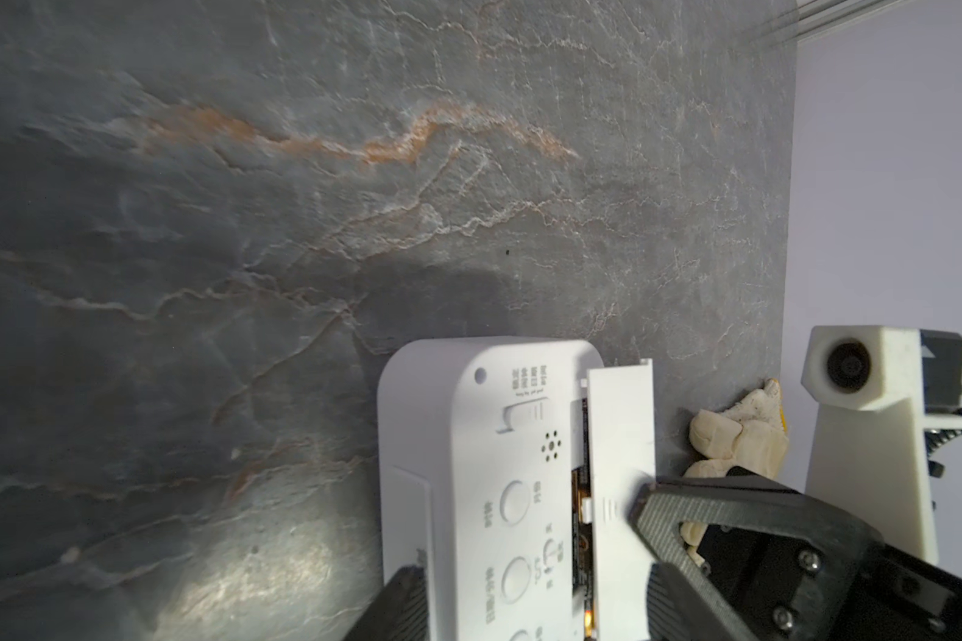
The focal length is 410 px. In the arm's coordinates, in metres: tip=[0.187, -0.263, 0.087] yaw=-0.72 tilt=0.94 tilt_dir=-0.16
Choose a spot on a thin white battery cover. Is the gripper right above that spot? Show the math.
Thin white battery cover: pixel (621, 439)
Spot straight below the gripper: (465, 557)
Gap right in the image ≈ 0.049 m
Gap up in the image ≈ 0.024 m
Image right, in the arm's axes = (cos(yaw), sin(yaw)) = (cos(-0.72), sin(-0.72)) = (0.752, -0.659)
Image up, in the arm's axes = (-sin(yaw), cos(yaw)) = (0.659, 0.752)
Move = gap right × image right + gap up × image up = 0.049 × (0.752, -0.659) + 0.024 × (0.659, 0.752) = (0.053, -0.014) m
Goal = tip + move = (0.187, -0.263) + (0.053, -0.014) = (0.240, -0.277) m
Distance to move = √(0.053² + (-0.014)²) = 0.055 m
Lined up (within 0.02 m)? 0.055 ≥ 0.02, so no
